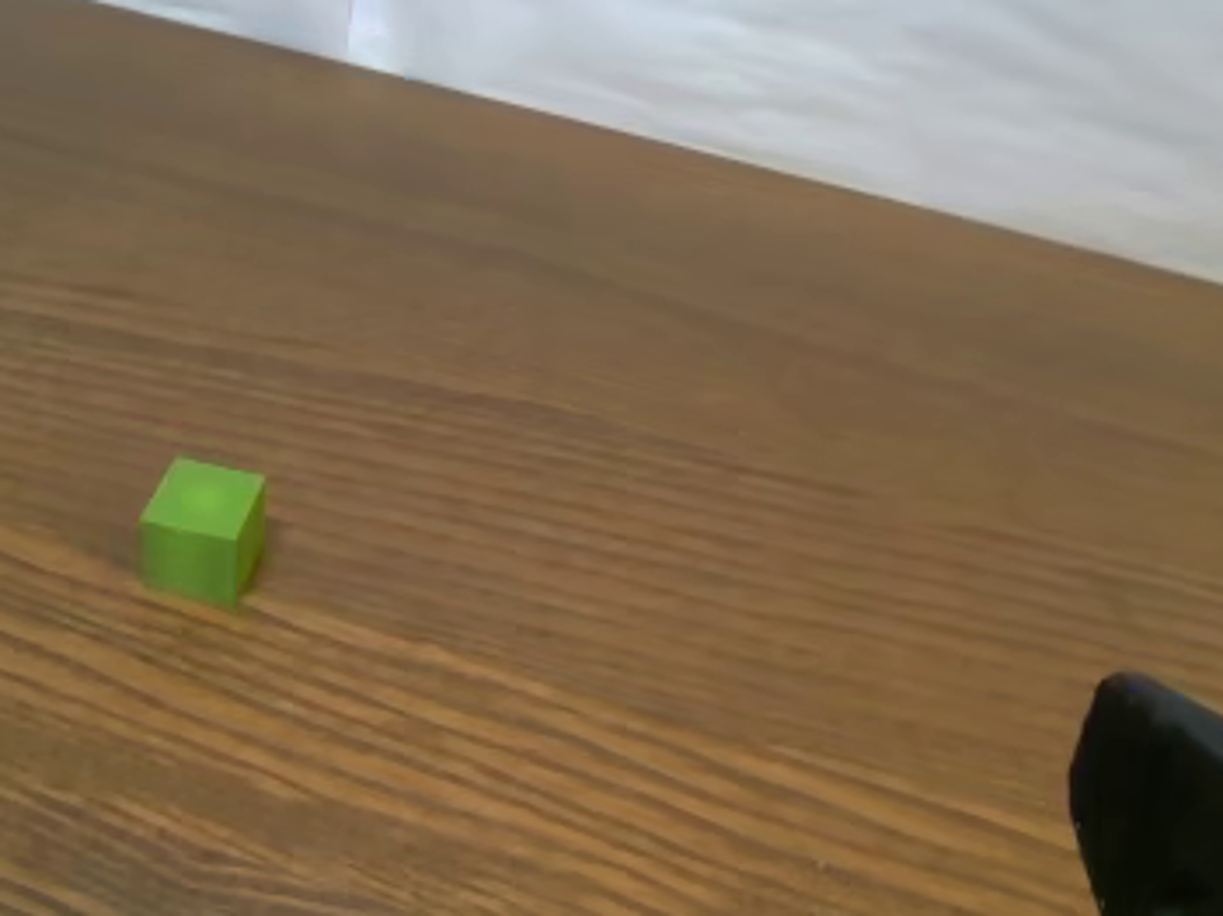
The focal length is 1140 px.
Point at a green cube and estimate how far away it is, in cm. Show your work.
Position in the image: (200, 527)
Opposite edges: (188, 596), (217, 463)
Span in the image = sqrt((217 - 188)**2 + (596 - 463)**2) = 136 px
Real span ~ 3.7 cm
Depth = focal length * real span / span in the image = 1140 * 3.7 / 136 = 31.0 cm
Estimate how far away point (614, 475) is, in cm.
38.6
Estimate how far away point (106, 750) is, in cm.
26.8
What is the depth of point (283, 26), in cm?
64.3
